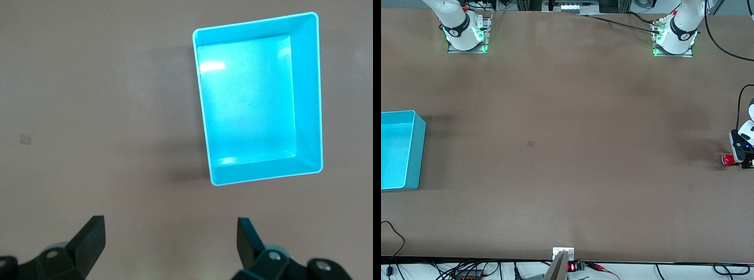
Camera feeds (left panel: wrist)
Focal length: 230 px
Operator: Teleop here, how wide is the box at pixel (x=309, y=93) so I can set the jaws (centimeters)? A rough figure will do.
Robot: ~26 cm
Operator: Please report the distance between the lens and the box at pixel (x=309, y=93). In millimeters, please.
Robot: ~485 mm
